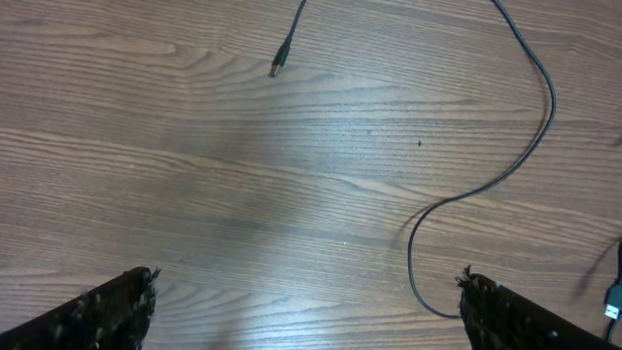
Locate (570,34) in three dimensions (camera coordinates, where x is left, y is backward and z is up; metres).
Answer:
(-0.327, -0.396, 0.179)

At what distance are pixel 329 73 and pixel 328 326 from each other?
32.0 cm

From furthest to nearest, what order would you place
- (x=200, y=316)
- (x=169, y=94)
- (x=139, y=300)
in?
(x=200, y=316) > (x=169, y=94) > (x=139, y=300)

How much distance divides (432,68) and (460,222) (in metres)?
0.198

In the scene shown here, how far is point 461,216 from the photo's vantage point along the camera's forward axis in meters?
0.408

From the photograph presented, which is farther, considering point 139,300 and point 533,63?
point 533,63

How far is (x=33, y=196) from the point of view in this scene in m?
0.365

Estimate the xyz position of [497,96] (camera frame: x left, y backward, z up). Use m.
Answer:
(-0.234, -0.396, 0.100)

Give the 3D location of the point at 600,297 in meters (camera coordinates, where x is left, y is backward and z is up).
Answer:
(-0.401, -0.436, -0.170)

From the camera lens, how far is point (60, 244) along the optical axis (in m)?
0.373

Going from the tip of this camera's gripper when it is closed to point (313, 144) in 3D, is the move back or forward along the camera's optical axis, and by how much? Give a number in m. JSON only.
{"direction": "forward", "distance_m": 0.289}

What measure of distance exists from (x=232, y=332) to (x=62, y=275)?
8.52 inches

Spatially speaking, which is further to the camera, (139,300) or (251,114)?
(251,114)

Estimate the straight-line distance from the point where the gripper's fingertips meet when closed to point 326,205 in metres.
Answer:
0.298

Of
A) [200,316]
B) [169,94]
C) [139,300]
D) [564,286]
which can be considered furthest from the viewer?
[564,286]

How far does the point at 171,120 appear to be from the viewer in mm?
369

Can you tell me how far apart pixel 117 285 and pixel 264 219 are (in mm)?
311

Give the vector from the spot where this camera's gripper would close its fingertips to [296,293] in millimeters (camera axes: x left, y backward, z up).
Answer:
(18, -306, -116)

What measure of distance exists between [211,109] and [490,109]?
0.345 meters

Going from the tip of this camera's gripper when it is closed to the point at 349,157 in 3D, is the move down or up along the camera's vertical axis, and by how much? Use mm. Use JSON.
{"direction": "up", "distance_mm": 55}

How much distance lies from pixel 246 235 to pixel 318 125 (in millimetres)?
161

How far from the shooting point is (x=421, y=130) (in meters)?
0.393

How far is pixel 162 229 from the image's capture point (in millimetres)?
380

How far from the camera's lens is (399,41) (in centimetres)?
38.0

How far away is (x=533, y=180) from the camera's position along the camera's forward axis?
411 millimetres

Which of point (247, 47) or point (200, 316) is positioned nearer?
point (247, 47)

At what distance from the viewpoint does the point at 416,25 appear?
0.380 m
